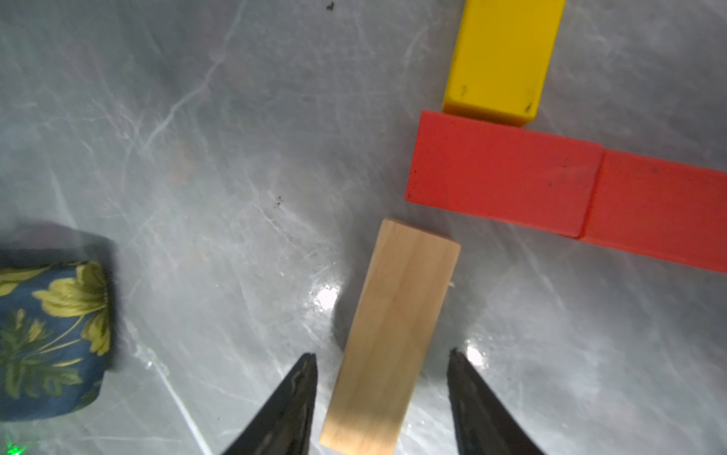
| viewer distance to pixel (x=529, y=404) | 0.107 m |
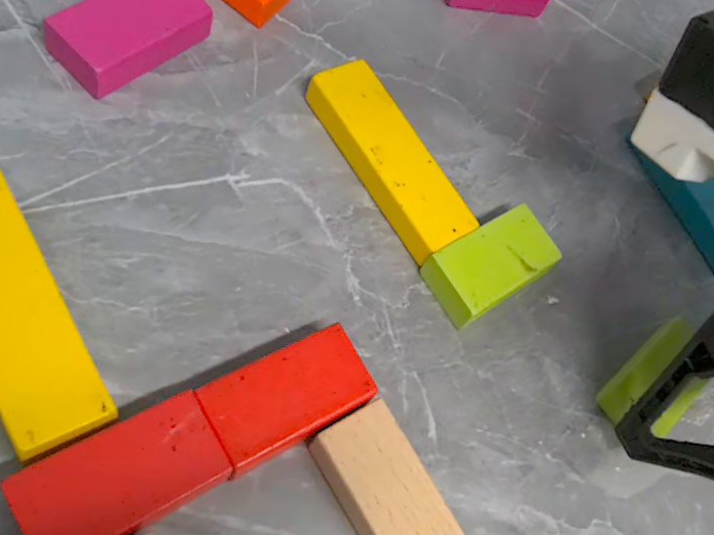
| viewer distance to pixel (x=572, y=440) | 0.282 m |
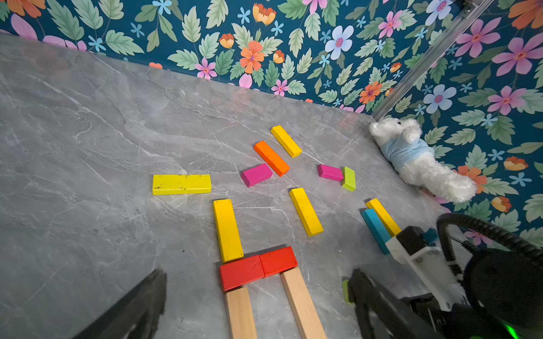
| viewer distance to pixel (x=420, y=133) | 0.505 m |
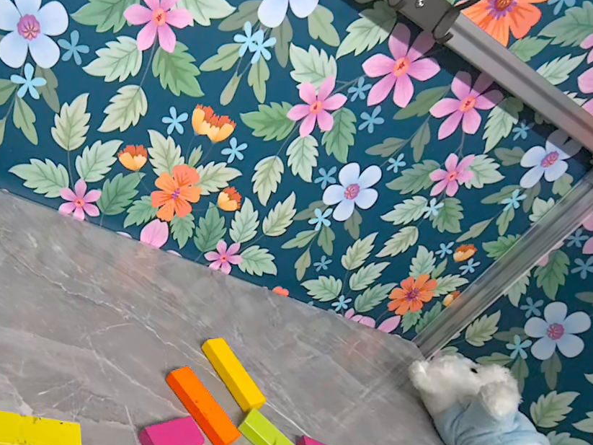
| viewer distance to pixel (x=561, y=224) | 0.909 m |
